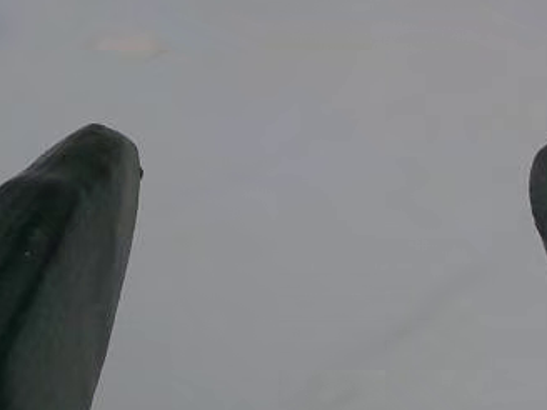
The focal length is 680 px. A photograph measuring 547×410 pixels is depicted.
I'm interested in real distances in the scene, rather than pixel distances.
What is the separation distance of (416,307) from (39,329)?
218mm

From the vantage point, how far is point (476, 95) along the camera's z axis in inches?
17.84

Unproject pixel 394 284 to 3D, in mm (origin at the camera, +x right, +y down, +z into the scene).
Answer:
(49, 31, 279)

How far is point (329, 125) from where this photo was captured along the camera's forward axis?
390 millimetres

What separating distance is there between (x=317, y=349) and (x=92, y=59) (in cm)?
27.8

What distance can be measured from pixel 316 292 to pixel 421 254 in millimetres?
56

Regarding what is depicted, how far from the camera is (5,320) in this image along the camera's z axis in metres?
0.062

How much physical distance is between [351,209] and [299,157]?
50 millimetres

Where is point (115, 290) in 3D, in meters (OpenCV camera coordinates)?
(-0.022, 0.012, 0.095)

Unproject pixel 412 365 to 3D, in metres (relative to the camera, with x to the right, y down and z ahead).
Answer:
(0.049, 0.055, 0.244)

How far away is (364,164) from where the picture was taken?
35.7 cm

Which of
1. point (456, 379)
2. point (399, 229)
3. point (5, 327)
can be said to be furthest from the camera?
point (399, 229)

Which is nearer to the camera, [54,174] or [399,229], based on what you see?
[54,174]

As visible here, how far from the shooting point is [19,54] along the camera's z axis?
0.436 meters

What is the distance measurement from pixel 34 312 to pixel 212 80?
0.375 meters

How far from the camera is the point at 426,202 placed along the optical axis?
1.089 ft

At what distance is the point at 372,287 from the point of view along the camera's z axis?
27.5 cm

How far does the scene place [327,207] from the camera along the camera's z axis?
31.9cm

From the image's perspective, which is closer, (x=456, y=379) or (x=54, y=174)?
(x=54, y=174)

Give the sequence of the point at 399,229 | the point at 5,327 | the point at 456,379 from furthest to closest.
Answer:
the point at 399,229 > the point at 456,379 > the point at 5,327

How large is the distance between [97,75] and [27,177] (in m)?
0.361

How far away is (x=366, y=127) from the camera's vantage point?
39.3 cm
